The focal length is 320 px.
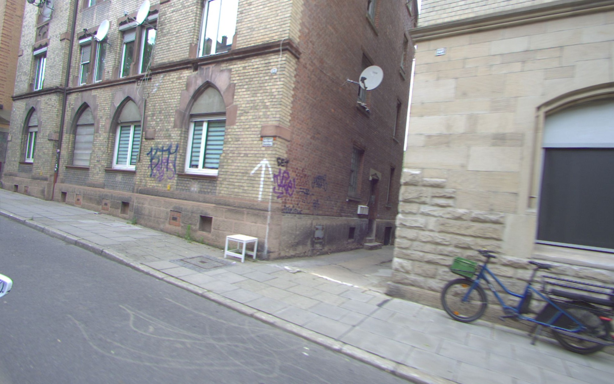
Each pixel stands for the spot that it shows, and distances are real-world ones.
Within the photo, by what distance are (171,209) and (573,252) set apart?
8.97 meters

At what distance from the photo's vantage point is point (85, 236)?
24.2 ft

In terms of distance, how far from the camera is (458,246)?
5.22m

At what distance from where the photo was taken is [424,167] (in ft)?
18.4

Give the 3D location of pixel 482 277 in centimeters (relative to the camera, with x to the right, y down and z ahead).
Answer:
(255, 109, 463)

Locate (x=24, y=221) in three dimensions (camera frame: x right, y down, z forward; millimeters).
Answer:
(-7458, 536, 8296)

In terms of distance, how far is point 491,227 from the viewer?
499cm

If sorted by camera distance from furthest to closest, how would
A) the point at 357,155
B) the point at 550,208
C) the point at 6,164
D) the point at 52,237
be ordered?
the point at 6,164
the point at 357,155
the point at 52,237
the point at 550,208

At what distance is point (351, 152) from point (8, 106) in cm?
2037

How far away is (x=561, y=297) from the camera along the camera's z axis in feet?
14.0

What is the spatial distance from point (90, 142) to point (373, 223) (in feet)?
39.9

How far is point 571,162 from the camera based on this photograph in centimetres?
469

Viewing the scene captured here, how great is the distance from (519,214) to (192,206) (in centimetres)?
742

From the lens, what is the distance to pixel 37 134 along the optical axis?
14.2 metres

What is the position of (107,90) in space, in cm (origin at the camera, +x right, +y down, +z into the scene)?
(-757, -399, 1192)

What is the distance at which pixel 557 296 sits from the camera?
13.7 ft

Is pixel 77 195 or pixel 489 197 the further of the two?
pixel 77 195

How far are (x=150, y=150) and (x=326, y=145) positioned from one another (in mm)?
5472

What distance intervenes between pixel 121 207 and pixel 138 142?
2.25 meters

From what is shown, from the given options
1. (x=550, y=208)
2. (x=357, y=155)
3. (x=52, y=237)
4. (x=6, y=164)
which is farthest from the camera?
(x=6, y=164)

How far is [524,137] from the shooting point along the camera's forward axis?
16.0 feet

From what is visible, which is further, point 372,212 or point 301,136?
point 372,212
